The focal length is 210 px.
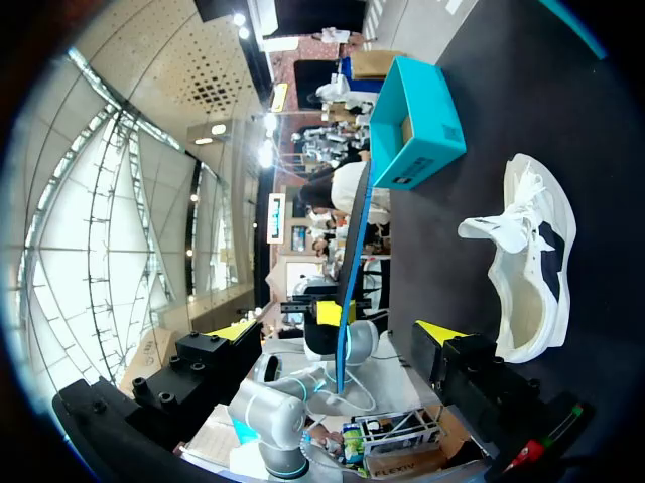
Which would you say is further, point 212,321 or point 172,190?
point 212,321

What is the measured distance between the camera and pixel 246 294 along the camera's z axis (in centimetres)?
648.7

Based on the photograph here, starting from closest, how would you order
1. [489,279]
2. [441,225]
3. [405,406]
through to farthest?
[489,279], [441,225], [405,406]

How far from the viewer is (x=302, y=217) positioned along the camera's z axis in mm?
5934

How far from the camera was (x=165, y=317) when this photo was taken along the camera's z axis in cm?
361.3

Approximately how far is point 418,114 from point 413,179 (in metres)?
0.258

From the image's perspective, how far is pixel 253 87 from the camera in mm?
4365

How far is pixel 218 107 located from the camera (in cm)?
434.4

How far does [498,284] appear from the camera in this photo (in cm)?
20.9

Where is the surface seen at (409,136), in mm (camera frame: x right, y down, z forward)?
(270, -413, 676)

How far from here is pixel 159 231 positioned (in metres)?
3.643

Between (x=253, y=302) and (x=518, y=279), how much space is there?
7469 millimetres

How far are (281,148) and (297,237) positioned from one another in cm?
265.9

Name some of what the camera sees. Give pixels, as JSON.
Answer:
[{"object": "shoe", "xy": [524, 272]}]

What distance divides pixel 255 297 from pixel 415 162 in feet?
23.015

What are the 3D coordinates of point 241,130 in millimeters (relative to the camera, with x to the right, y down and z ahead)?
(-2761, -3406, 5018)

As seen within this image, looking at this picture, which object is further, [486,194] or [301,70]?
[301,70]

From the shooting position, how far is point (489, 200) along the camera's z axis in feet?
1.092
